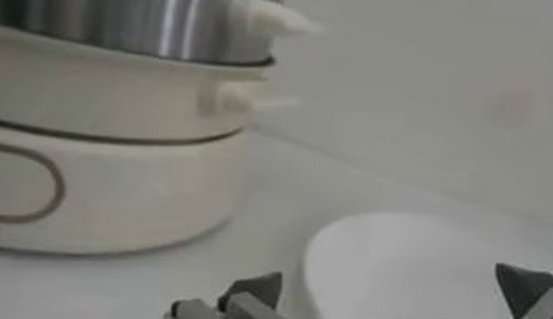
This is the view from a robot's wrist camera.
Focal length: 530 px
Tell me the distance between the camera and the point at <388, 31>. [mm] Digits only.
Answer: 718
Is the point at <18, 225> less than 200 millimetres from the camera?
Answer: nope
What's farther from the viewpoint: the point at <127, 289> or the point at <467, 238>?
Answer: point at <467, 238>
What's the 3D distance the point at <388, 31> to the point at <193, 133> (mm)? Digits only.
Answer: 416
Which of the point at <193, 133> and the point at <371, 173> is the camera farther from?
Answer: point at <371, 173>
